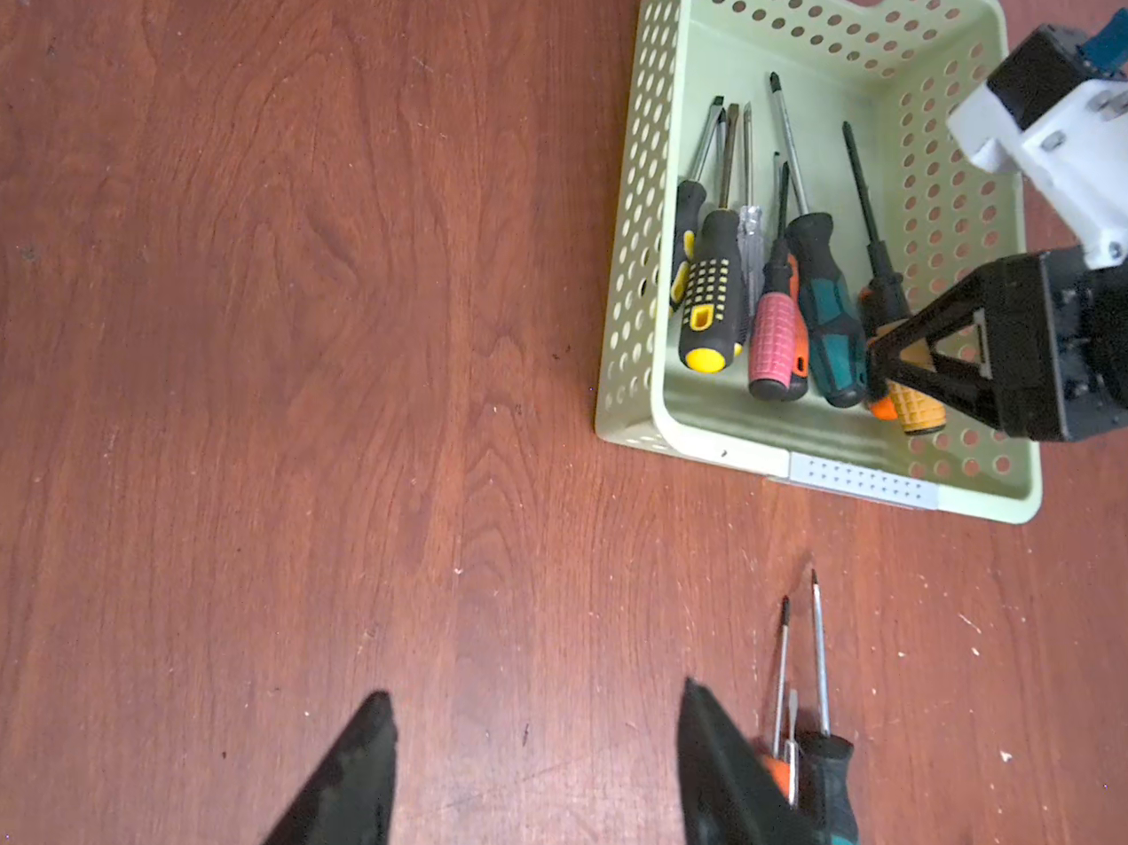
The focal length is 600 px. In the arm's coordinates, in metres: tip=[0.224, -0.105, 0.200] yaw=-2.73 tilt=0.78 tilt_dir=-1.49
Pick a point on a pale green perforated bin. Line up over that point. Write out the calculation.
Pale green perforated bin: at (640, 209)
Where the gripper would land: (417, 591)
Offset right in the picture ≈ 0.098 m
Offset up in the picture ≈ 0.171 m
Picture right, in the arm's axes = (cos(yaw), sin(yaw)) = (cos(-2.73), sin(-2.73)) = (-0.916, -0.400)
Picture up, in the arm's axes = (-sin(yaw), cos(yaw)) = (0.400, -0.916)
Move = offset right × picture right + offset up × picture up = 0.098 × (-0.916, -0.400) + 0.171 × (0.400, -0.916) = (-0.021, -0.196) m
New position = tip + move = (0.224, -0.105) + (-0.021, -0.196) = (0.203, -0.301) m
Length of the move = √((-0.021)² + (-0.196)²) = 0.197 m
Lined up already (within 0.02 m)? 0.197 ≥ 0.02, so no
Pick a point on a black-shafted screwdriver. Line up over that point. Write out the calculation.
Black-shafted screwdriver: at (866, 209)
Where the gripper would land: (417, 591)
Offset right in the picture ≈ 0.284 m
Offset up in the picture ≈ 0.219 m
Picture right, in the arm's axes = (cos(yaw), sin(yaw)) = (cos(-2.73), sin(-2.73)) = (-0.916, -0.400)
Picture up, in the arm's axes = (-sin(yaw), cos(yaw)) = (0.400, -0.916)
Move = offset right × picture right + offset up × picture up = 0.284 × (-0.916, -0.400) + 0.219 × (0.400, -0.916) = (-0.173, -0.314) m
New position = tip + move = (0.224, -0.105) + (-0.173, -0.314) = (0.051, -0.419) m
Length of the move = √((-0.173)² + (-0.314)²) = 0.359 m
Lined up already (within 0.02 m)? 0.359 ≥ 0.02, so no
